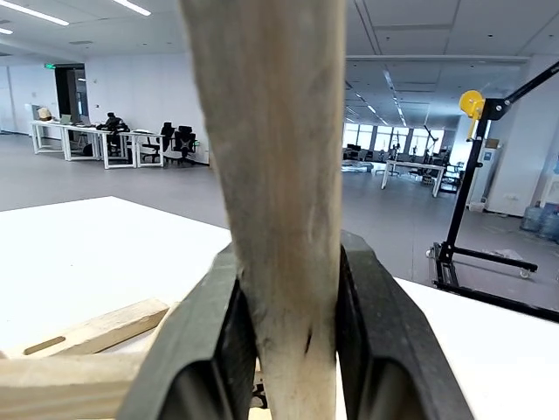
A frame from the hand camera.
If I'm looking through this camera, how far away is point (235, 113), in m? 0.052 metres
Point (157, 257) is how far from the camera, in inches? 18.0 inches
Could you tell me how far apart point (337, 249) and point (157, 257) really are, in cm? 46.4 centimetres
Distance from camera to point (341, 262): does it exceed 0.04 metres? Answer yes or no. yes
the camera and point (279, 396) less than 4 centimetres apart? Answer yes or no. no
